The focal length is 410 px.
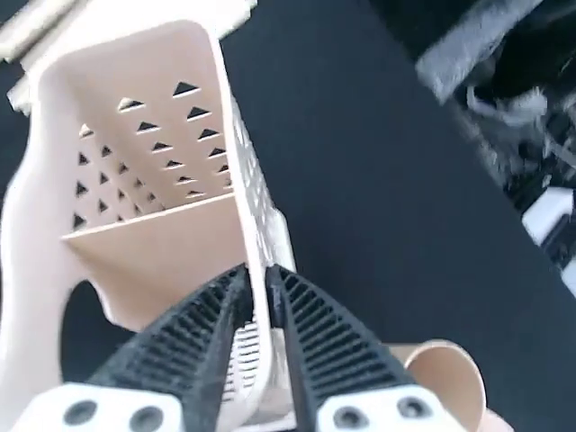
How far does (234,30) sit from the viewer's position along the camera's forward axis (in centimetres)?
38.3

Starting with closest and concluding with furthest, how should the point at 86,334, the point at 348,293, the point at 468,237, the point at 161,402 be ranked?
the point at 161,402 < the point at 86,334 < the point at 348,293 < the point at 468,237

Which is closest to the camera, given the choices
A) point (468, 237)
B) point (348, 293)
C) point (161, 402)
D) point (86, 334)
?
point (161, 402)

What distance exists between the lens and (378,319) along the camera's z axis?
37.2 cm

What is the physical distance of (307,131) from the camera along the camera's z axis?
0.39 metres

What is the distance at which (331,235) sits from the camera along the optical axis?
37.3 cm

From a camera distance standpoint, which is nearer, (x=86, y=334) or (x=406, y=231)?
(x=86, y=334)

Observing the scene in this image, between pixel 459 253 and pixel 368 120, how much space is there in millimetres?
162

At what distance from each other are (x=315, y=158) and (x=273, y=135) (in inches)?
1.78

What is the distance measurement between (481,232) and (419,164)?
0.10 metres

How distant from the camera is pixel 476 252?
16.50 inches

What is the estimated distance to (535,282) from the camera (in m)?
0.43

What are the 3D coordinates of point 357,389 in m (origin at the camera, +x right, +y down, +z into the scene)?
(0.015, 0.036, 0.083)

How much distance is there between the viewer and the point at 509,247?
43.3 centimetres

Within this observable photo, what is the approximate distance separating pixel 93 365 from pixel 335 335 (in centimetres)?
26.2

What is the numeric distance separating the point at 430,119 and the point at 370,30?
0.11 metres

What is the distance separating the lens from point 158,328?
0.10 metres

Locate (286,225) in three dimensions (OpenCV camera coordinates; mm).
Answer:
(3, 14, 354)

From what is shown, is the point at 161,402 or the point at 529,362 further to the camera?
the point at 529,362

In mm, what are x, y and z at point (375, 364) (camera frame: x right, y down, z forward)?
(20, 34, 89)

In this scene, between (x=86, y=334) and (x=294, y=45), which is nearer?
(x=86, y=334)

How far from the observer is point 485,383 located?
0.39 metres

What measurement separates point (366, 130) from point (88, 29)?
26.4cm
